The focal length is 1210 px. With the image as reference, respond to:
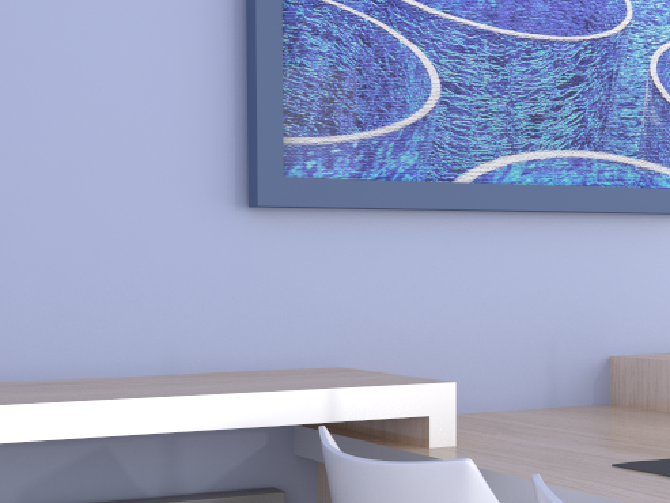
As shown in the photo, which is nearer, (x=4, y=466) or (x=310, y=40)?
(x=4, y=466)

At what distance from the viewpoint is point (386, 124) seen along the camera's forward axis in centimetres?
270

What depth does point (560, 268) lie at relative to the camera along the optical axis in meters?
3.00

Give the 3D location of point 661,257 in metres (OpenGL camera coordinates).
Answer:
(0.83, -0.02, -3.15)

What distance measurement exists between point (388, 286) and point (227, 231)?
0.41 meters

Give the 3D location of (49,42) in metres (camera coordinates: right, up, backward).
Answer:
(-0.57, 0.42, -2.41)

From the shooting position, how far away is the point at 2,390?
7.05ft

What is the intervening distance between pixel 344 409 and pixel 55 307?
65 centimetres

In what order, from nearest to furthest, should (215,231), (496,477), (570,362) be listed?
(496,477) < (215,231) < (570,362)

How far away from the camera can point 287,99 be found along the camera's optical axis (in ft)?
8.48

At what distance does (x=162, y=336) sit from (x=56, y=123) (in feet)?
1.60

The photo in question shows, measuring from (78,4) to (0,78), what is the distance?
0.22 meters

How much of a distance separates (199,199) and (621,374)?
46.4 inches

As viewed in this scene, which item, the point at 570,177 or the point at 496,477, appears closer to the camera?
the point at 496,477

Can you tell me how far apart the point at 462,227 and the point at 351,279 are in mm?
321

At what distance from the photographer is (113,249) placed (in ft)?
8.08

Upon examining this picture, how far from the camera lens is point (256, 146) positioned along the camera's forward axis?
2.55m

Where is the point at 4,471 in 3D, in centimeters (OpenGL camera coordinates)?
(-66, -44, -234)

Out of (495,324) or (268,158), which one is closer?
(268,158)

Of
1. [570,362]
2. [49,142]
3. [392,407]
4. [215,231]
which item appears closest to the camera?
[392,407]

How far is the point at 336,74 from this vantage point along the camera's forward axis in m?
2.64

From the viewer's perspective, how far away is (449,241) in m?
2.85

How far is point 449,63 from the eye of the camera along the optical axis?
2777mm
